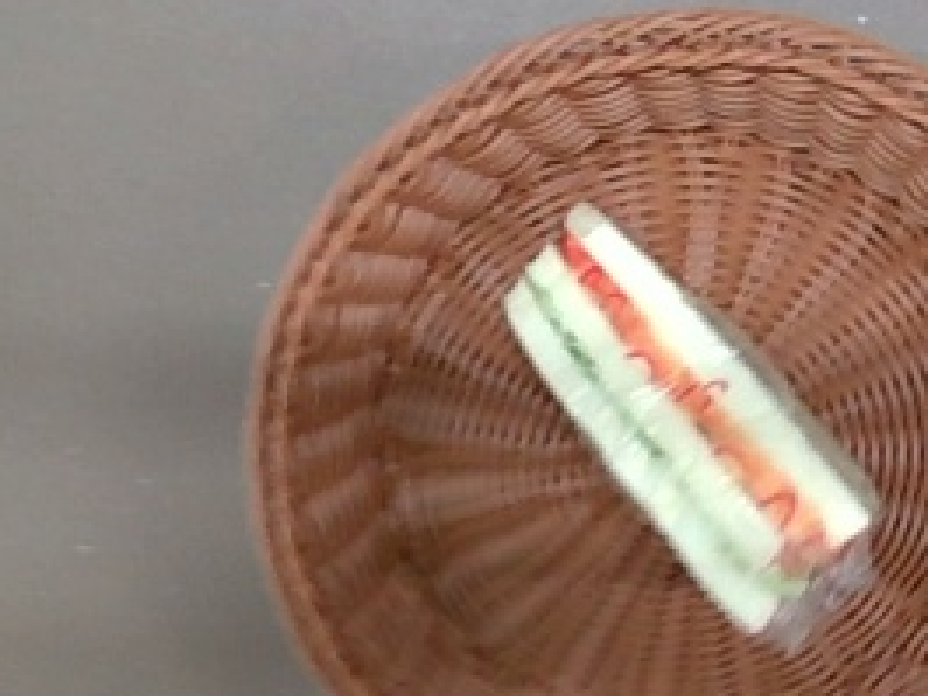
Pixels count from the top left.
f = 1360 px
> Which one would be too big for the other's tight-fitting case, the basket at (474, 620) or the sandwich at (691, 421)?
The basket.
> Would the basket at (474, 620) take up less room on the table than the sandwich at (691, 421)?
No.
